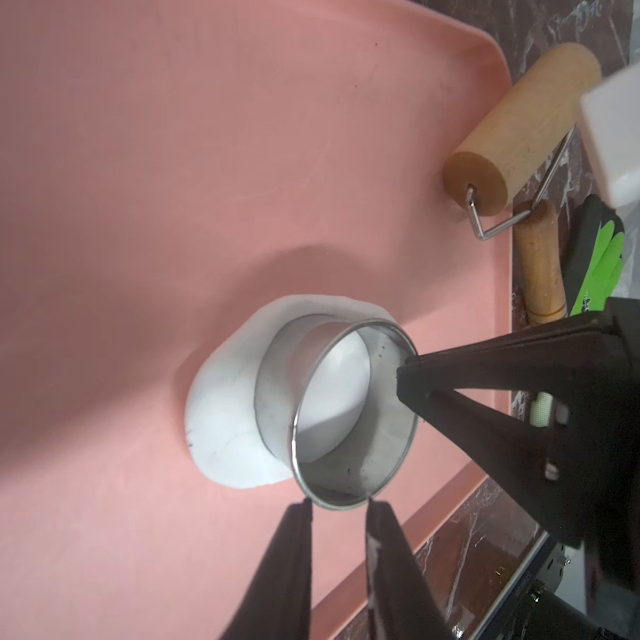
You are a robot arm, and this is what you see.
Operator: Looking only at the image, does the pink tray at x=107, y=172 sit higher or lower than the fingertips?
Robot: The pink tray at x=107, y=172 is higher in the image.
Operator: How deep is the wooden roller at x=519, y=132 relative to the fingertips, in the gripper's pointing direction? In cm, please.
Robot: 14 cm in the pointing direction.
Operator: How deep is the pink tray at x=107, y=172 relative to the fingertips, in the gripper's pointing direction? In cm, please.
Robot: 5 cm in the pointing direction.
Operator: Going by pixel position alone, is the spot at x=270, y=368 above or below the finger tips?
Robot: In the photo, the spot at x=270, y=368 is above the finger tips.
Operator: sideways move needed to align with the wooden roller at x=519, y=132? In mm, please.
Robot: I'd say 93 mm right.
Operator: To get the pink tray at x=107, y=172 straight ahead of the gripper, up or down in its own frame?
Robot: It's up in the gripper's frame.
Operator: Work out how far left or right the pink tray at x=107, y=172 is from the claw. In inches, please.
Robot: That's 3 in left.
